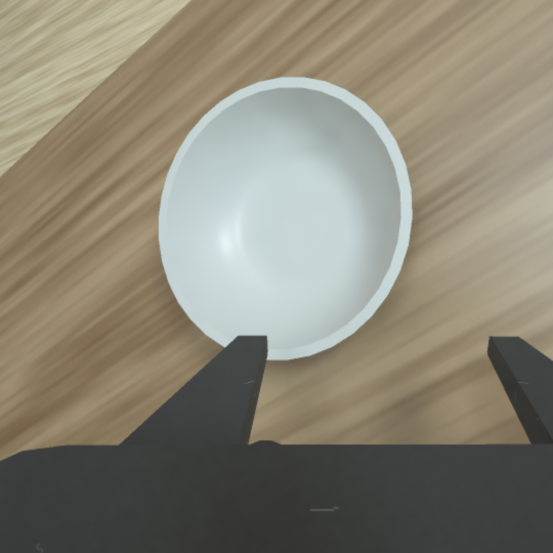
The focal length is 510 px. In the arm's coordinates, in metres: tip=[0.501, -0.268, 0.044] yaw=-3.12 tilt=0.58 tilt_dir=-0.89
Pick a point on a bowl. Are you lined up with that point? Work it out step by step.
Bowl: pixel (286, 216)
Going straight down, the gripper lands at: (421, 331)
Error right in the image ~ -0.044 m
Error up in the image ~ 0.037 m
Image right, in the arm's axes = (cos(yaw), sin(yaw)) = (cos(-3.12), sin(-3.12)) = (-1.000, -0.022)
Image up, in the arm's axes = (-sin(yaw), cos(yaw)) = (0.022, -1.000)
Move = error right * image right + error up * image up = -0.044 * (-1.000, -0.022) + 0.037 * (0.022, -1.000) = (0.045, -0.036) m
Goal = tip + move = (0.501, -0.268) + (0.045, -0.036) = (0.546, -0.304) m
Length of the move = sqrt(0.045**2 + (-0.036)**2) = 0.058 m
Lined up (within 0.02 m)? 0.058 >= 0.02, so no
